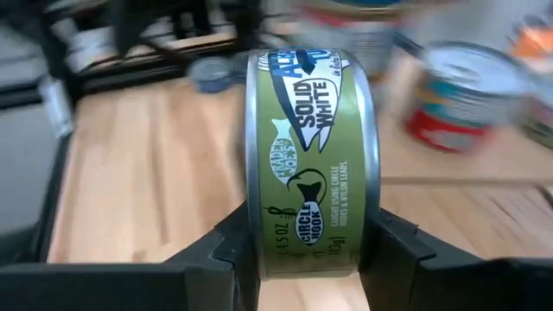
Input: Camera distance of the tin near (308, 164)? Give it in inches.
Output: 3.0
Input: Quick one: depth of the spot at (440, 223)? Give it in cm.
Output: 37.0
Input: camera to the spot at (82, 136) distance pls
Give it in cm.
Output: 48.8
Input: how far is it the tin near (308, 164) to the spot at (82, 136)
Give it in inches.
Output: 21.4
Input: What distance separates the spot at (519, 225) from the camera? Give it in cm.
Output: 36.6
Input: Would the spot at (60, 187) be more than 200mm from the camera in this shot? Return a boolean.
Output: true
